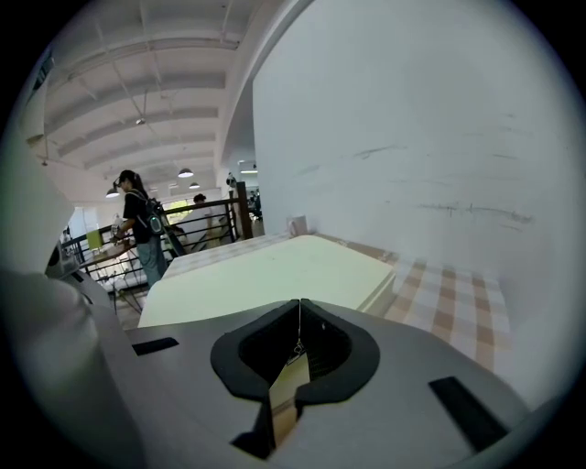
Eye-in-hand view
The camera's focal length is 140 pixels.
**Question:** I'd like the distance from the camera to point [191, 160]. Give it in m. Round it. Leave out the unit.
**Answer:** 4.03

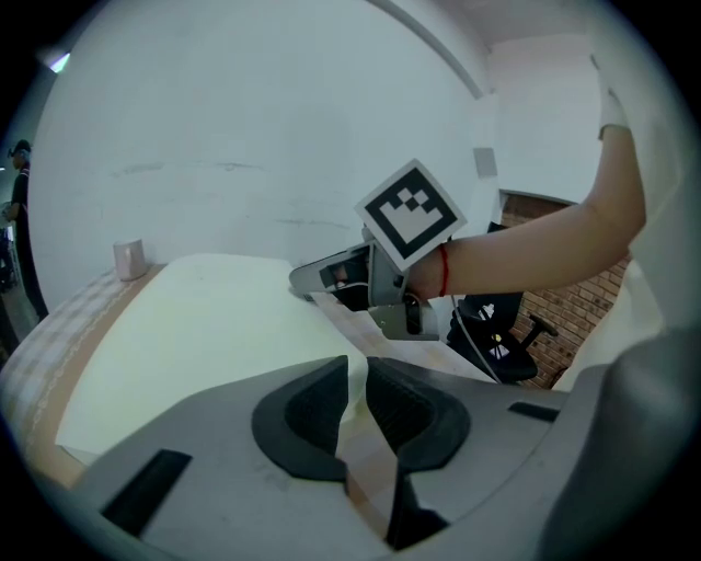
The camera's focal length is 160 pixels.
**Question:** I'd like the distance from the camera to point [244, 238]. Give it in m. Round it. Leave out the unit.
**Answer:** 0.44

